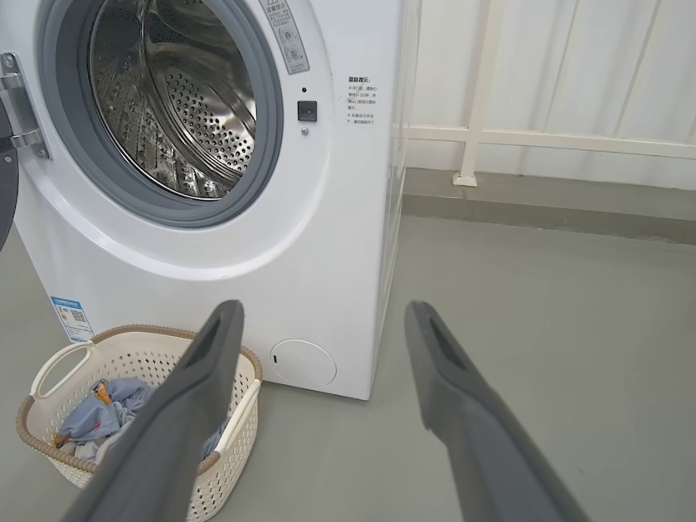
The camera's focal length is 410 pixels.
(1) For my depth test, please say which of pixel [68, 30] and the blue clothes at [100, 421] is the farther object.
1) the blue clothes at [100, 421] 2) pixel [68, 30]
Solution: 1)
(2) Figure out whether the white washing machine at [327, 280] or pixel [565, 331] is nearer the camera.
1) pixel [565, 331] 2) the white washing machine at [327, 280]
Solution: 2)
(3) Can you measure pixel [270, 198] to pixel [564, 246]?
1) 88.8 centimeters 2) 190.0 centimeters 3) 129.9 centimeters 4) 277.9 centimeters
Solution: 1)
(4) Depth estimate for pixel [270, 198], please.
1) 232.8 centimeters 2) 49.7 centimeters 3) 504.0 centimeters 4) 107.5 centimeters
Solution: 2)
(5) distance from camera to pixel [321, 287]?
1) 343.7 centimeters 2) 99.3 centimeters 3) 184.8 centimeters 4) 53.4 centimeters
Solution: 4)
